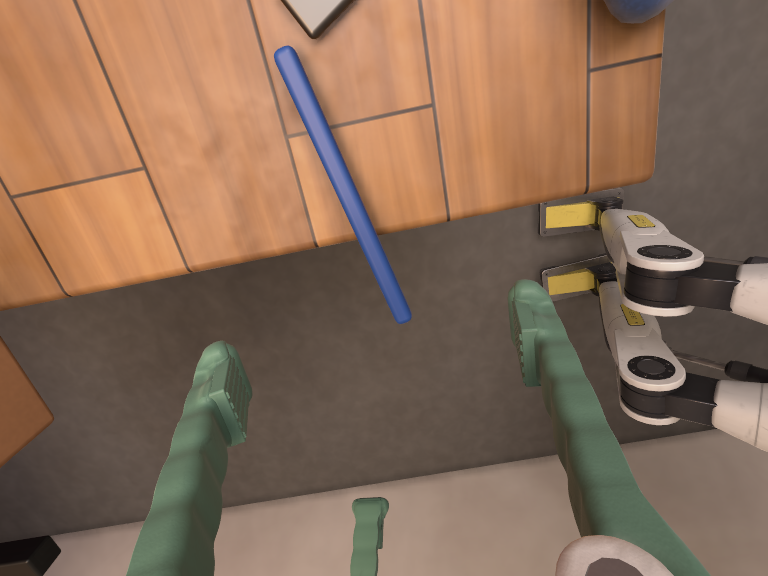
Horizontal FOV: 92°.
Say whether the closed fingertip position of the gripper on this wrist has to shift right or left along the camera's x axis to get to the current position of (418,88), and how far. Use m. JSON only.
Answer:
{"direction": "right", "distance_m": 0.026}

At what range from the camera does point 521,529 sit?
1144mm

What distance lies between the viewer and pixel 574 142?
251 mm

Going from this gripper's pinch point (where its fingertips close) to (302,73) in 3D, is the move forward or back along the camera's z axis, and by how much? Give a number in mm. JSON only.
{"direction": "forward", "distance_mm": 47}

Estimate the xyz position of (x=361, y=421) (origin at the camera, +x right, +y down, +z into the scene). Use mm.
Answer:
(-79, 468, 1291)

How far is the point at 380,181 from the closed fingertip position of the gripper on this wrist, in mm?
129

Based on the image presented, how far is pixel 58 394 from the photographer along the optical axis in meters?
1.228

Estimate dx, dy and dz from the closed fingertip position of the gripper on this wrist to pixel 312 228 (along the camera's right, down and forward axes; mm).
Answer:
(-48, -68, 95)

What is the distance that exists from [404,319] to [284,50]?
0.629ft

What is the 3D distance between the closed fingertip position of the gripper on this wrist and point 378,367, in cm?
106.2

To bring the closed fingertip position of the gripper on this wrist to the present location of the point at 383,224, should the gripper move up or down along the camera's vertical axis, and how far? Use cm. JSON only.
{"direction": "up", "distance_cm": 7.1}

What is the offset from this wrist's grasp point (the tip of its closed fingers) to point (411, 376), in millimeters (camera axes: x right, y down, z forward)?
(95, 270, 1050)

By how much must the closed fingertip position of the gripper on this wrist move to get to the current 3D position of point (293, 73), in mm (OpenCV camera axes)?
(-50, -153, 46)

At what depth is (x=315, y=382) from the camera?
1228 mm

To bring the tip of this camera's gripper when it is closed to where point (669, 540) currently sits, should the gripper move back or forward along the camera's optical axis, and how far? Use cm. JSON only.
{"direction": "back", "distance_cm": 11.2}

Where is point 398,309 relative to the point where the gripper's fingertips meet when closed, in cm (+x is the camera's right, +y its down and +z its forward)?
(1.5, -0.8, 10.4)

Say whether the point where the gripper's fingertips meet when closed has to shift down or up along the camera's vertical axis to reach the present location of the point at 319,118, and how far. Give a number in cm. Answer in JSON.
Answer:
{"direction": "up", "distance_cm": 13.1}

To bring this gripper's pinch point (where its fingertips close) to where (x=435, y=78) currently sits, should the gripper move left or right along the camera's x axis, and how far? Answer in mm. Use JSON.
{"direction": "right", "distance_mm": 37}
